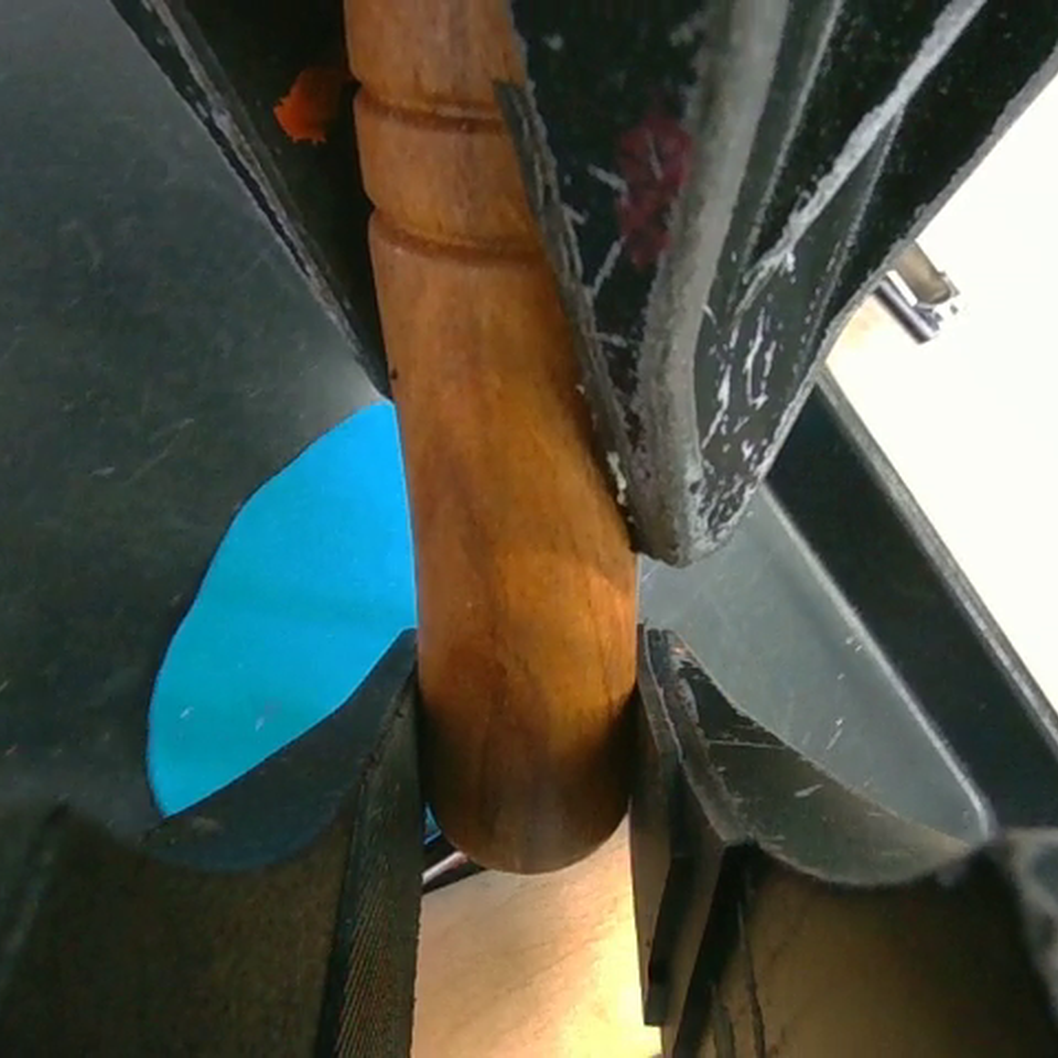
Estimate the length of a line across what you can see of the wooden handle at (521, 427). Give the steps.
Real size ≈ 1.8 cm
Edges: (402, 440), (586, 421)
Apparent size = √((586 − 402)² + (440 − 421)²) = 185 px
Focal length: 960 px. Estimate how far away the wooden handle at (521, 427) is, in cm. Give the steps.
Distance from the camera = focal length × real size ÷ apparent size = 960 × 1.8 ÷ 185 = 9.3 cm
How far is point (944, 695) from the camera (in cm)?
23.1
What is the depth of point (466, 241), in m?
0.079
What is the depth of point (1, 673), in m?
0.167
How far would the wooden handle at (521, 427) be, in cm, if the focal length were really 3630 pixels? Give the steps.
Distance from the camera = focal length × real size ÷ apparent size = 3630 × 1.8 ÷ 185 = 35.3 cm
